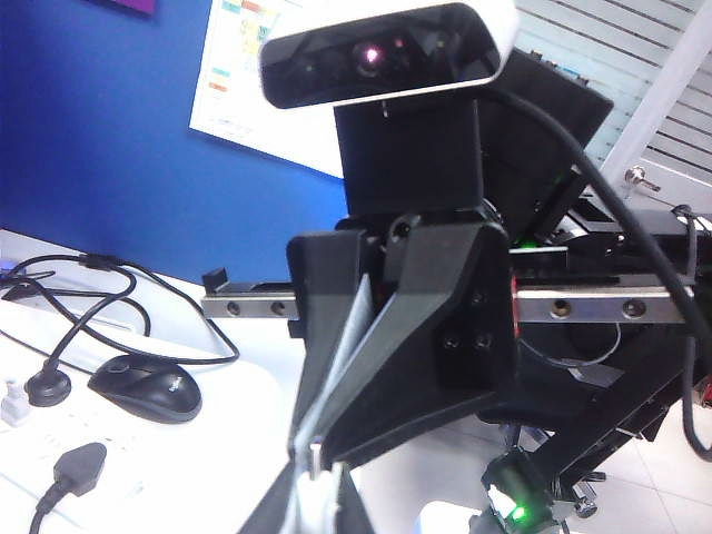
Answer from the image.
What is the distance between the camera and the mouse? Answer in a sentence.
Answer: I'd say 0.492 m.
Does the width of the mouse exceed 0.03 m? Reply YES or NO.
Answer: YES
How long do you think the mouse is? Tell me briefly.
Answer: Around 0.105 m long.
